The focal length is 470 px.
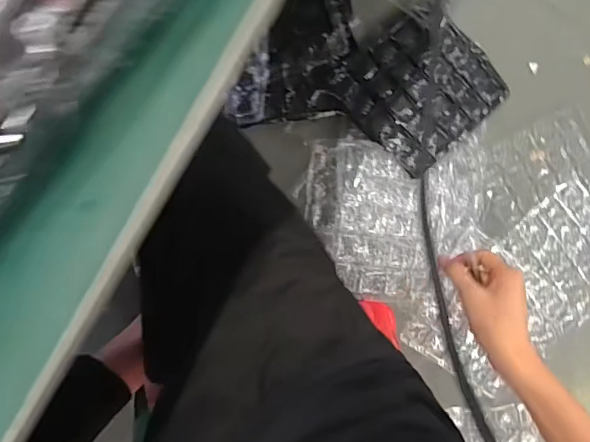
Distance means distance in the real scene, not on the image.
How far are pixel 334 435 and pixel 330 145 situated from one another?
24.15 inches

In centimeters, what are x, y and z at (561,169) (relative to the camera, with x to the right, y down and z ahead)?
(54.7, -10.5, 90.2)

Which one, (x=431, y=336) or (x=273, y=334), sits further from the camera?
(x=431, y=336)

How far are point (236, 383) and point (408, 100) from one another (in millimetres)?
654

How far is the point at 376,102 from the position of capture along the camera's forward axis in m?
0.879

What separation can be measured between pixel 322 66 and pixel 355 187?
0.242 metres

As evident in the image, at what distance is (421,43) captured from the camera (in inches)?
35.35

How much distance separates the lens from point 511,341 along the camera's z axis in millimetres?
458

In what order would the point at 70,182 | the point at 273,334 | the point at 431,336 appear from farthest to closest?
1. the point at 431,336
2. the point at 273,334
3. the point at 70,182

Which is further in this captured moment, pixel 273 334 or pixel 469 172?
pixel 469 172

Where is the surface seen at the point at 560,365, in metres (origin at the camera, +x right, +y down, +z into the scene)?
(0.534, 0.290, 0.893)

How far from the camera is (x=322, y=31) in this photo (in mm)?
875

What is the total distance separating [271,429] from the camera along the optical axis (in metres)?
0.385

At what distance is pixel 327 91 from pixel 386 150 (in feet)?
0.524

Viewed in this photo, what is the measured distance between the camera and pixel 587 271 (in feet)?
2.920

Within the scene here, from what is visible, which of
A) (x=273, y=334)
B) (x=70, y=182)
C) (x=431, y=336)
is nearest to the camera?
(x=70, y=182)

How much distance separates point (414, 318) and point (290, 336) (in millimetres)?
508

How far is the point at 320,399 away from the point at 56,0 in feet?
1.087

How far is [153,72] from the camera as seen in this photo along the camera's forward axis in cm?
20.5

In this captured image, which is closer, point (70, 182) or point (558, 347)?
point (70, 182)

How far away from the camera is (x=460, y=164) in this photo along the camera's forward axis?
888 millimetres

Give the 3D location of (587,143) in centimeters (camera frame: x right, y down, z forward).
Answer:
(61.2, -16.2, 90.9)

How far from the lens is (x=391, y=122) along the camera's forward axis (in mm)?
874
